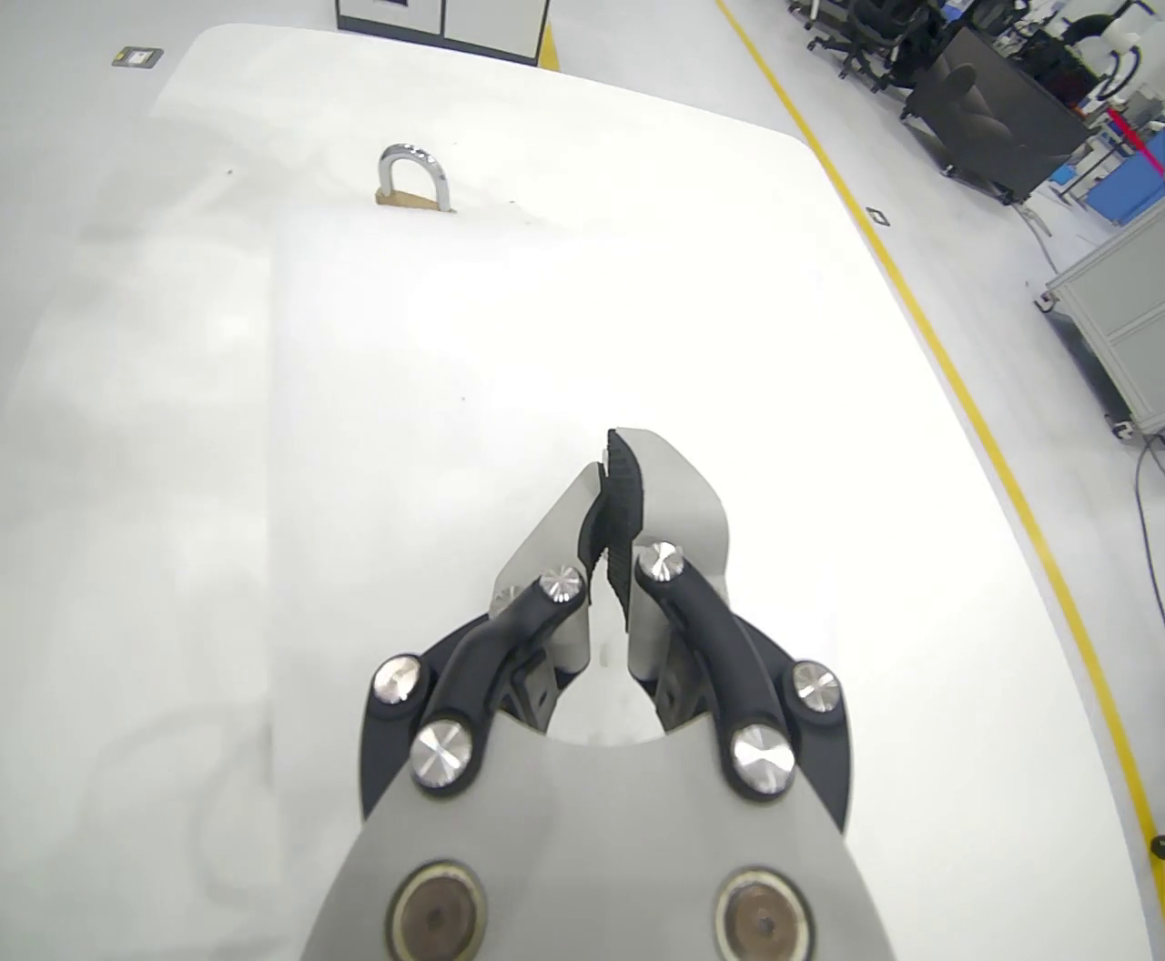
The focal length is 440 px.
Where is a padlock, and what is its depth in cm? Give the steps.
Location: (390, 198)
Edges: (379, 172), (446, 179)
Span in the image = √((446 - 379)² + (179 - 172)²) = 67 px
Physical span ≈ 4.3 cm
Depth = focal length · physical span / span in the image = 440 · 4.3 / 67 = 28.2 cm
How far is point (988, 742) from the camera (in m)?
0.23
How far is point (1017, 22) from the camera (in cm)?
250.2
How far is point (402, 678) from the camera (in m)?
0.07
